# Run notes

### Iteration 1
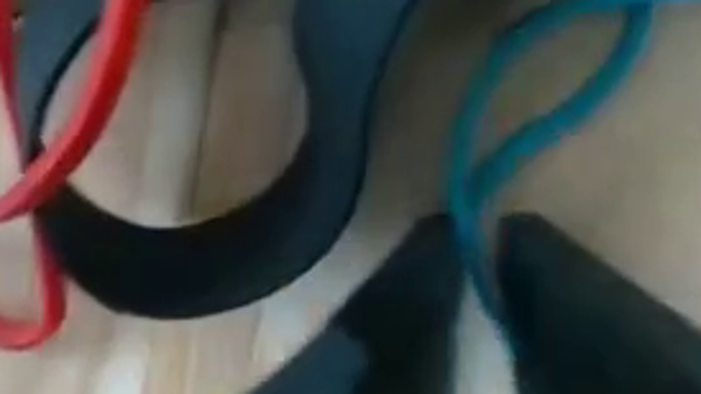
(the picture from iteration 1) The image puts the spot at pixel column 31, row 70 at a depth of 91 mm.

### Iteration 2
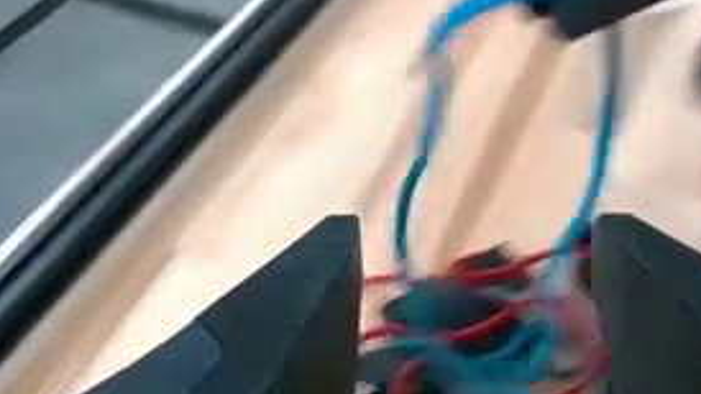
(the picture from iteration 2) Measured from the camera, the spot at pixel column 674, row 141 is 377 mm away.
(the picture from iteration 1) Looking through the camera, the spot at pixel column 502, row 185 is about 106 mm away.
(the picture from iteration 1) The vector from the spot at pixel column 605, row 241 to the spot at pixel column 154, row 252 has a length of 57 mm.
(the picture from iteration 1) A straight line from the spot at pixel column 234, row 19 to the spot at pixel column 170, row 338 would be 47 mm long.
